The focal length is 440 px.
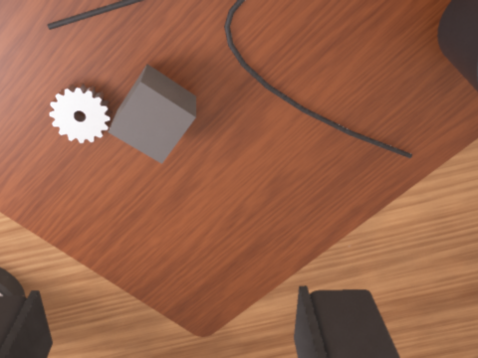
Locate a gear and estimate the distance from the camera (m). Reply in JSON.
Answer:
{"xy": [84, 104], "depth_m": 0.330}

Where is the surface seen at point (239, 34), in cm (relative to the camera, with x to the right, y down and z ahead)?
(0.0, -10.7, 32.7)

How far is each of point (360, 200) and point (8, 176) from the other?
1.018 feet

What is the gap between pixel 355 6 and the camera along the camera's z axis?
324mm

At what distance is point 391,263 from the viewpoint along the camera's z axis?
0.452m

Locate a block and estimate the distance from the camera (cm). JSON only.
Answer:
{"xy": [155, 114], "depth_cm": 30.6}

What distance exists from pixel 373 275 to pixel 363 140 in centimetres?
15.8

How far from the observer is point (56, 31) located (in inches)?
12.40

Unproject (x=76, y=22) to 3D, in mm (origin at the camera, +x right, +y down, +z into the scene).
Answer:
(-117, -112, 313)

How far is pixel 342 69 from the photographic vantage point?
34.7 centimetres

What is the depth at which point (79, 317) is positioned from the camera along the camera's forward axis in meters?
0.456

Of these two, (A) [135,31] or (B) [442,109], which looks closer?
(A) [135,31]

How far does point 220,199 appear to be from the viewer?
397 millimetres

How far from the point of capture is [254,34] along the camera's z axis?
12.91 inches

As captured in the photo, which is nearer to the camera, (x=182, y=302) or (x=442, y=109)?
(x=442, y=109)

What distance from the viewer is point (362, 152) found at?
0.385 metres

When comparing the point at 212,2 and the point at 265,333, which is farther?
the point at 265,333

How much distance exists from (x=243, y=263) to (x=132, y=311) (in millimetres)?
130

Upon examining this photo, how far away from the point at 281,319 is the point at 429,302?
0.160 meters
